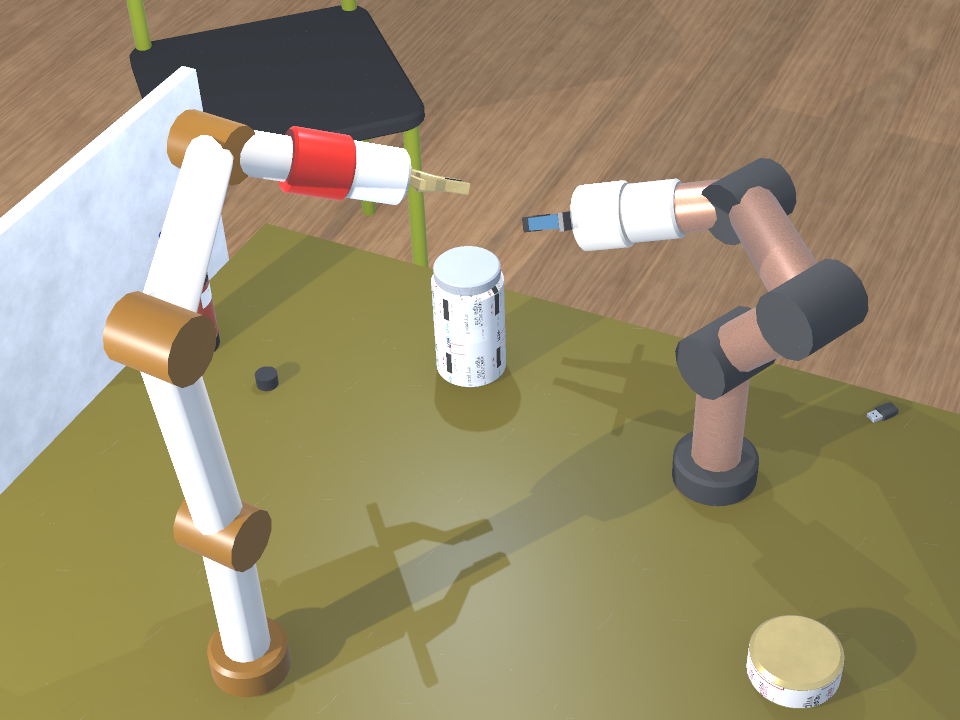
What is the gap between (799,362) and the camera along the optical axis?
272.7cm

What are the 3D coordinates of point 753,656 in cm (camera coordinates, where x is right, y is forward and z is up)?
(24.6, 137.9, -26.7)

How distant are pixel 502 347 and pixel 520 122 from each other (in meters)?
1.730

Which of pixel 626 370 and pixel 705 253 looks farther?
pixel 705 253

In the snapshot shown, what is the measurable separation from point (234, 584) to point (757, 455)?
1.854ft

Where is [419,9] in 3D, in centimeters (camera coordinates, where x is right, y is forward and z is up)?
(-14.8, 374.9, 85.9)

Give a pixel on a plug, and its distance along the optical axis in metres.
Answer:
(883, 412), 1.647 metres

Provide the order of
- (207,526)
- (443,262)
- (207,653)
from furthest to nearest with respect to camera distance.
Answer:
(443,262), (207,653), (207,526)

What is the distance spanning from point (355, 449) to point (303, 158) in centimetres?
36.9

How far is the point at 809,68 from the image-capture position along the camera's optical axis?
3483 mm

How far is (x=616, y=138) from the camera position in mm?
3290

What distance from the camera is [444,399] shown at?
66.90 inches

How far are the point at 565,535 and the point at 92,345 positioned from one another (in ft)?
2.121

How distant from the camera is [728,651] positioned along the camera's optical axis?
142.6 cm

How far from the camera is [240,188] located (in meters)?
3.193

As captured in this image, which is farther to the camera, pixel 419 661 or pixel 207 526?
pixel 419 661

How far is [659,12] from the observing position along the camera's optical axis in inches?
145.68

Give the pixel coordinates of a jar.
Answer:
[469,316]

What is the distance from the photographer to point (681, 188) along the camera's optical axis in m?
1.574
